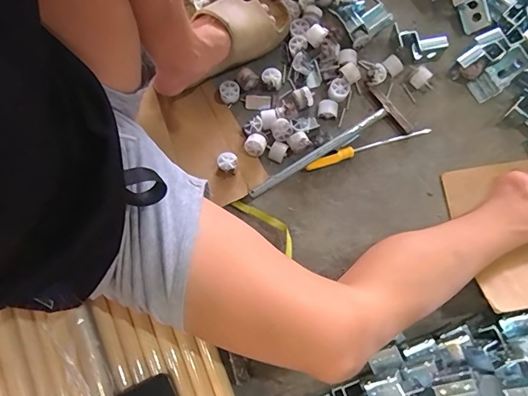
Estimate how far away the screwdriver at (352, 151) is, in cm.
71.1
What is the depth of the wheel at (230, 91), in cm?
73.9
